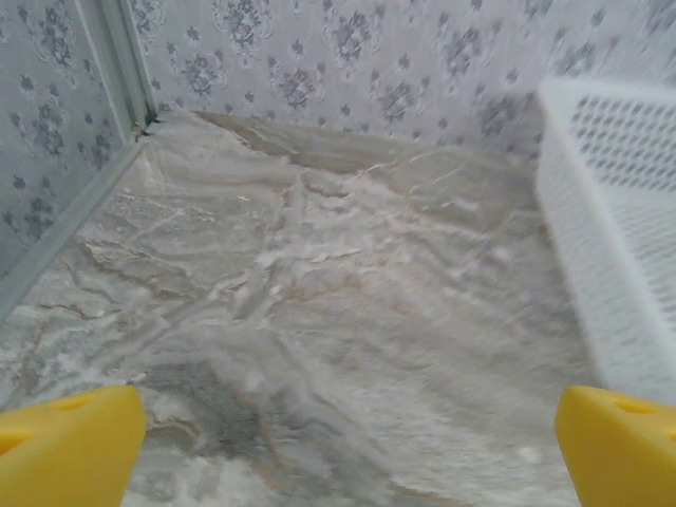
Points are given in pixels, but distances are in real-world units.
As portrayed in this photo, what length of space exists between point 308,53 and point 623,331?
390mm

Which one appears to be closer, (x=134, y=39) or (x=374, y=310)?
(x=374, y=310)

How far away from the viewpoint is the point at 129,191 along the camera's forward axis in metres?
0.383

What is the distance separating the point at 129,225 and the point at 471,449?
316 millimetres

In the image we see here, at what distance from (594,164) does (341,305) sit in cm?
30.6

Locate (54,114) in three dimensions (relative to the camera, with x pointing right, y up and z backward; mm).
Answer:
(-278, 134, -394)

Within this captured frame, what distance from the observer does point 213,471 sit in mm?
231

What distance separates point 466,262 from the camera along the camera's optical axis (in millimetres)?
357

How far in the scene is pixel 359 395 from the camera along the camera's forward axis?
26.8cm

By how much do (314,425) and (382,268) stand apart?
0.457 feet

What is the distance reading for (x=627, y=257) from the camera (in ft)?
0.731

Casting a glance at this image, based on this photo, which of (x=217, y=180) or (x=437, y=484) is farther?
(x=217, y=180)

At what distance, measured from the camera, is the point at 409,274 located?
0.342m

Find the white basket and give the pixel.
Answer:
[613, 211]

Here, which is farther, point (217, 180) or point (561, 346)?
point (217, 180)

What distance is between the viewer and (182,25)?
0.441 metres

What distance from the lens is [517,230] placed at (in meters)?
0.389

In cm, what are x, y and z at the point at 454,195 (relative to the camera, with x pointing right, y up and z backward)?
(11.3, 5.9, -41.9)
